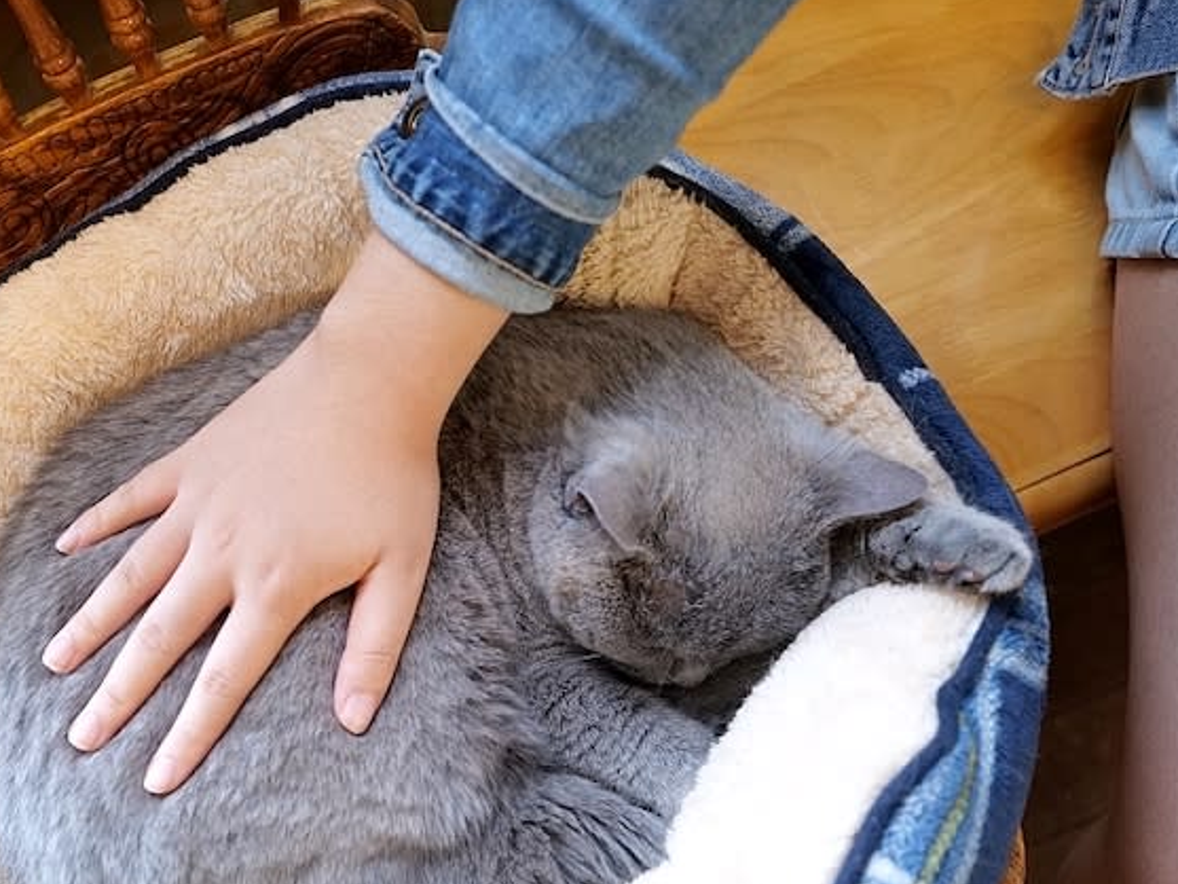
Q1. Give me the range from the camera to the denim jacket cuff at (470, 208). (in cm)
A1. It's 63.8 centimeters away.

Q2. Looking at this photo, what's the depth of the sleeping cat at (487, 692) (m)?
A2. It's about 0.757 meters away.

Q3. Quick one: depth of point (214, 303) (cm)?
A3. Somewhere near 81.1 centimeters.

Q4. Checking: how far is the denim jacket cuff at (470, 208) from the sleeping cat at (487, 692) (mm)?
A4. About 220 millimeters.

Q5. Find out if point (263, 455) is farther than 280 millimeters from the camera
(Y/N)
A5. Y

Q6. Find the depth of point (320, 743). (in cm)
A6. Point (320, 743) sits about 70.9 centimeters away.

